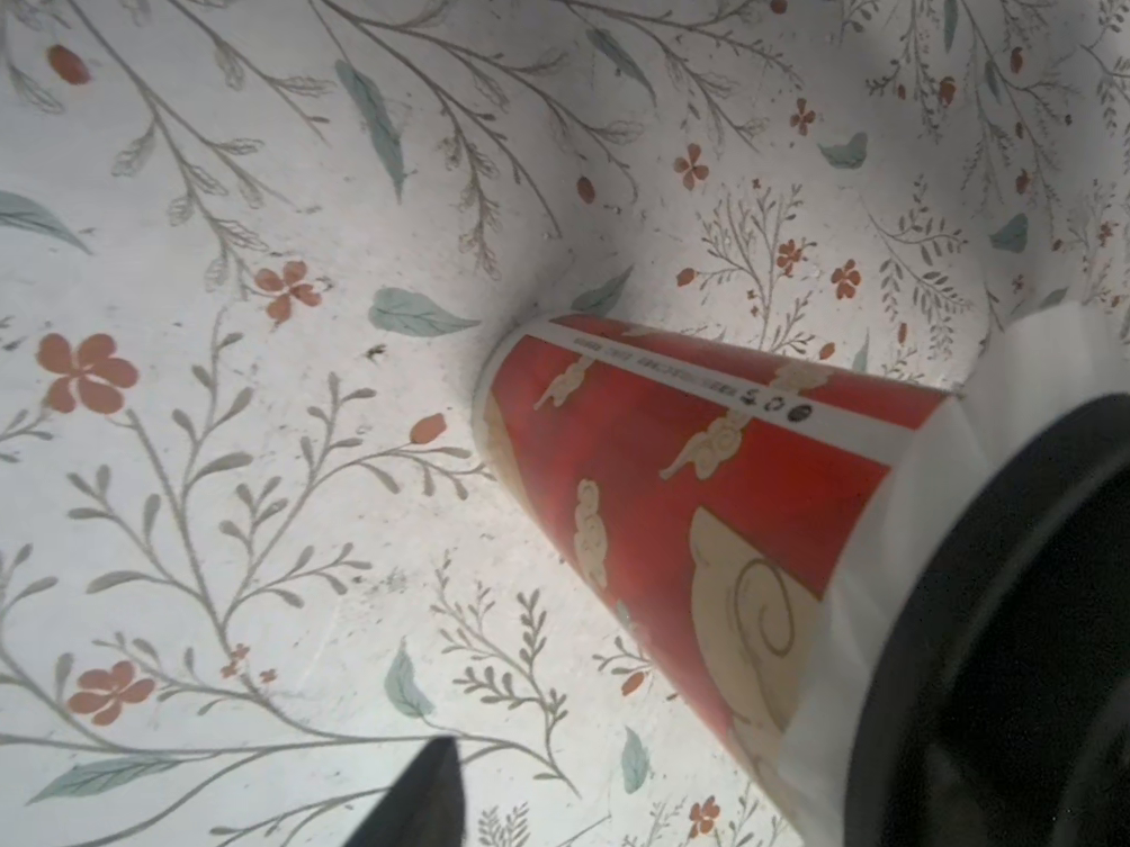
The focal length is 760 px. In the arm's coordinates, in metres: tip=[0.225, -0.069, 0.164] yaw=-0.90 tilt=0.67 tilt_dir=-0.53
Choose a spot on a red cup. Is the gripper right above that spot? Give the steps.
Red cup: at (699, 463)
Spot straight below the gripper: (361, 425)
Gap right in the image ≈ 0.037 m
Gap up in the image ≈ 0.016 m, ignoring height (the point only appears below the landing spot because of the viewpoint)
Image right, in the arm's axes = (cos(yaw), sin(yaw)) = (cos(-0.90), sin(-0.90)) = (0.622, -0.783)
Image up, in the arm's axes = (-sin(yaw), cos(yaw)) = (0.783, 0.622)
Move = gap right × image right + gap up × image up = 0.037 × (0.622, -0.783) + 0.016 × (0.783, 0.622) = (0.036, -0.019) m
New position = tip + move = (0.225, -0.069) + (0.036, -0.019) = (0.261, -0.088) m
Length of the move = √(0.036² + (-0.019)²) = 0.041 m
Lined up (within 0.02 m)? 0.041 ≥ 0.02, so no
